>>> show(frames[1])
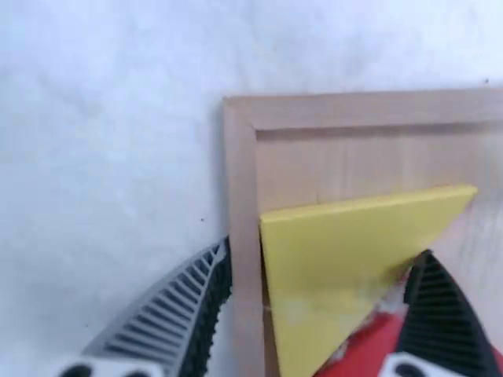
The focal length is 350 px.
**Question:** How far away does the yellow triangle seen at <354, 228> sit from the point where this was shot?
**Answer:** 11.7 cm

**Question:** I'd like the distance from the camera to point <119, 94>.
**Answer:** 10.9 cm

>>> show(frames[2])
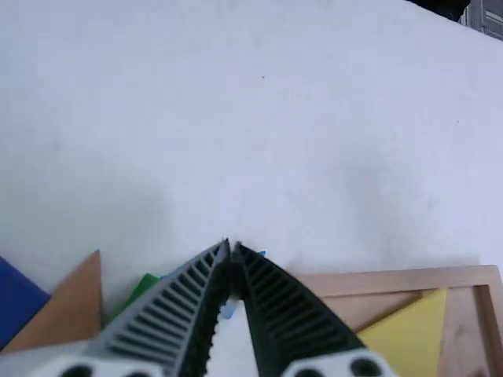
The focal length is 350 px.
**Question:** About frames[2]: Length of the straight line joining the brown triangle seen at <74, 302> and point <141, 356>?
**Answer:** 8.2 cm

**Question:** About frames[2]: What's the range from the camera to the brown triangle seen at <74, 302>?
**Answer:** 14.6 cm

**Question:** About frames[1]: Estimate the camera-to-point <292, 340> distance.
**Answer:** 12.9 cm

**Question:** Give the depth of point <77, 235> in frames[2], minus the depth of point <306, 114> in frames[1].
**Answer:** 4.2 cm

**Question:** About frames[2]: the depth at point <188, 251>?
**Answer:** 16.5 cm

